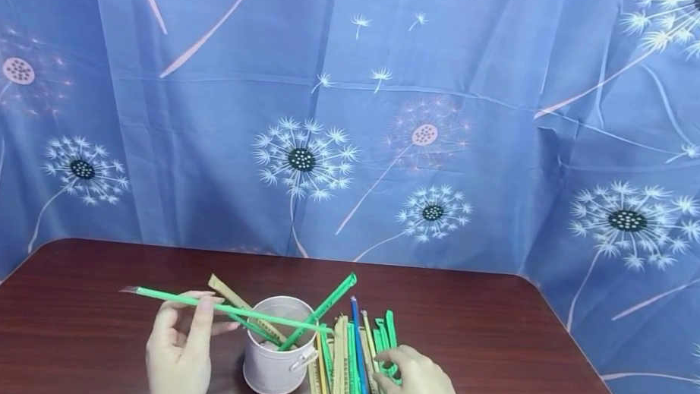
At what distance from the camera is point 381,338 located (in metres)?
0.617

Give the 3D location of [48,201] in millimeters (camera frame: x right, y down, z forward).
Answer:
(-525, 8, 608)

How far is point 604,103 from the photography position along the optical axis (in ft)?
1.843

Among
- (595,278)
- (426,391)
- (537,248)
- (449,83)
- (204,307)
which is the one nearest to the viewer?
(204,307)

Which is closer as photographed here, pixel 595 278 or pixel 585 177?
pixel 585 177

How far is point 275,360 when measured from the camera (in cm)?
46.7

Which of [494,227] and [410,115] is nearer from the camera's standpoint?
[410,115]

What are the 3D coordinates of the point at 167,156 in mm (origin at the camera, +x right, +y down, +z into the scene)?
(-295, -72, 566)

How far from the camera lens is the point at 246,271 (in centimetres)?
68.1

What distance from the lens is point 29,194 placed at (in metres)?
0.592

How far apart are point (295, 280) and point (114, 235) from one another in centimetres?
35.8

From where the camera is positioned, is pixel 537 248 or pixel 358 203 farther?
pixel 537 248

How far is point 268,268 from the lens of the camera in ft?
2.312

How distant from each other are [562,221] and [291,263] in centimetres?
52.2

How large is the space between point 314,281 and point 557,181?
47.8 cm

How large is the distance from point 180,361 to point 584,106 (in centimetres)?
66.6

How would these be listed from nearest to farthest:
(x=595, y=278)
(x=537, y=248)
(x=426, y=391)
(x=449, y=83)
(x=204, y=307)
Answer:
1. (x=204, y=307)
2. (x=426, y=391)
3. (x=449, y=83)
4. (x=595, y=278)
5. (x=537, y=248)

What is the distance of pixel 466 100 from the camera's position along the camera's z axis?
552 mm

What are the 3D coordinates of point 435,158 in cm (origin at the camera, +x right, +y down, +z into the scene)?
(14.4, -7.4, 62.0)

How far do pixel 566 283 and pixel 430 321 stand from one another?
11.71 inches

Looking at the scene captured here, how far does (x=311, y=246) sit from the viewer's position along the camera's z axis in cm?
73.2

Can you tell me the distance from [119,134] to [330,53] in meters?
0.359

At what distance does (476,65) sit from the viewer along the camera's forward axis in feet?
1.717
